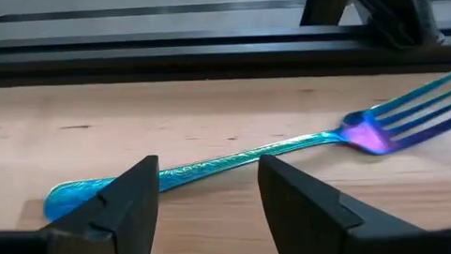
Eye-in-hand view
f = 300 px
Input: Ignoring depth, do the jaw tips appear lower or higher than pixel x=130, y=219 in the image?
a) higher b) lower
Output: a)
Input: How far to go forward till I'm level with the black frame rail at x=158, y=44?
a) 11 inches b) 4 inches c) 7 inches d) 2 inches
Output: b)
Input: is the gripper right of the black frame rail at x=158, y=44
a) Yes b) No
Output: a)
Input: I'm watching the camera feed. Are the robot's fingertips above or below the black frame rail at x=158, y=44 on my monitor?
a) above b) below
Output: b)
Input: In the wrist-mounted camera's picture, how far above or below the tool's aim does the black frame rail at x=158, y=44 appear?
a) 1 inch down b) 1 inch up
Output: b)
